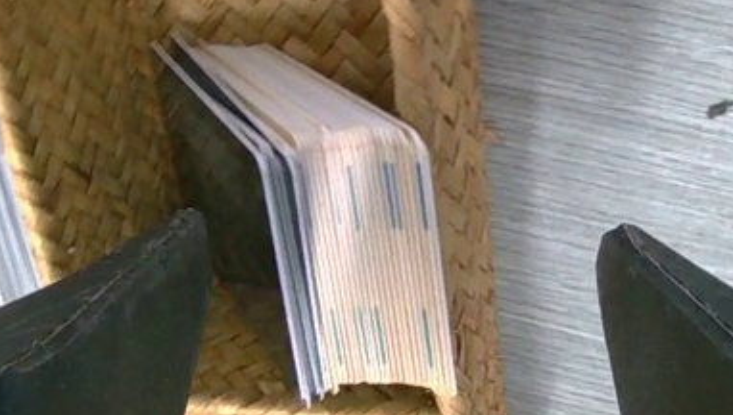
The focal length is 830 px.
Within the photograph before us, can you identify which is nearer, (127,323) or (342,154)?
(127,323)

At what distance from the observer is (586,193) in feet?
0.687

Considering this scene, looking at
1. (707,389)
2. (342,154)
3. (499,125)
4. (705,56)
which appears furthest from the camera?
(499,125)

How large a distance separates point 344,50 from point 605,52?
63 mm

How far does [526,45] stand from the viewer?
196mm

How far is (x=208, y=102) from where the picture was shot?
0.606 feet

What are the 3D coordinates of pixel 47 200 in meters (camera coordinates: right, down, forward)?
(-0.067, -0.002, 0.180)

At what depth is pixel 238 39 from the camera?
20.8 cm

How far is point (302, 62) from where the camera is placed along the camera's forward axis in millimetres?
206

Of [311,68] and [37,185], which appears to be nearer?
[37,185]

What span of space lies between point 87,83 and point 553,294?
13.0cm

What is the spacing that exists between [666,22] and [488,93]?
4.6cm

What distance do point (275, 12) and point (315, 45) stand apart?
0.042 feet

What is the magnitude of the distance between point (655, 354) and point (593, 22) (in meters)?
0.101

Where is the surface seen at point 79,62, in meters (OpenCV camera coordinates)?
(-0.064, -0.033, 0.188)

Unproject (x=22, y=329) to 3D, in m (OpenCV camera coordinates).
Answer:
(-0.037, 0.013, 0.093)

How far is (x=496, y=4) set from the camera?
7.58 inches

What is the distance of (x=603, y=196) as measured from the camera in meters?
0.209

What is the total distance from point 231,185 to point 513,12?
3.25 inches

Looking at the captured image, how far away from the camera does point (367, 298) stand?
0.167 metres

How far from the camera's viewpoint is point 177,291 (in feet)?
0.427

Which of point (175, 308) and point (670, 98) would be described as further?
point (670, 98)

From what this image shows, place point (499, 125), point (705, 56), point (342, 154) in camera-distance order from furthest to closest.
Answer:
1. point (499, 125)
2. point (705, 56)
3. point (342, 154)
